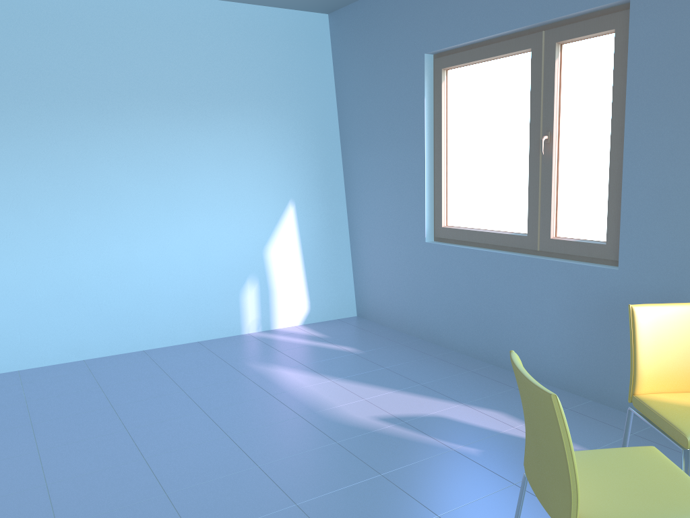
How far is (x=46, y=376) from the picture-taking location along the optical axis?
12.3 feet

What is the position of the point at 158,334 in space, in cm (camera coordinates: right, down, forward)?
(-133, 54, 426)

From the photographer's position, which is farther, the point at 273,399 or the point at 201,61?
the point at 201,61

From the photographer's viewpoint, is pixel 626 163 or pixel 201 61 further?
pixel 201 61

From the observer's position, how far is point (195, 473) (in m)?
2.49

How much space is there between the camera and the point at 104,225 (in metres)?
4.02

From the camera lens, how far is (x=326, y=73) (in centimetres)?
494

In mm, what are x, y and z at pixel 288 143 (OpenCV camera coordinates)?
(-447, -918, 4746)

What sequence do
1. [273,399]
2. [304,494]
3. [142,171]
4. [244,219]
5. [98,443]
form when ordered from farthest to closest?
[244,219], [142,171], [273,399], [98,443], [304,494]

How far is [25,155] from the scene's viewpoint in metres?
3.78

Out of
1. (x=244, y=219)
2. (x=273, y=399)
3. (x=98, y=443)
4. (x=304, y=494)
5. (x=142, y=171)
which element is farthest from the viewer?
(x=244, y=219)

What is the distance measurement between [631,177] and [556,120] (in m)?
0.58

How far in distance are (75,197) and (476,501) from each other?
3.12 metres

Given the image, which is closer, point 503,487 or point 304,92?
point 503,487

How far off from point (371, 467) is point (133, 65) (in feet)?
10.4

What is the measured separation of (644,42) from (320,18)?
113 inches

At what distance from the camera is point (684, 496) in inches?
60.9

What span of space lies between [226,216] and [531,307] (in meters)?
2.29

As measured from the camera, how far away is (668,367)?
2.25 m

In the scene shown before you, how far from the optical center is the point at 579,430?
9.16ft

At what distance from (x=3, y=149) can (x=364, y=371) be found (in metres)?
2.64

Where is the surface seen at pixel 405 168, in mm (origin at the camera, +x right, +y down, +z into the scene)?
(432, -645, 4285)

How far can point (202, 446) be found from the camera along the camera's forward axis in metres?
2.73
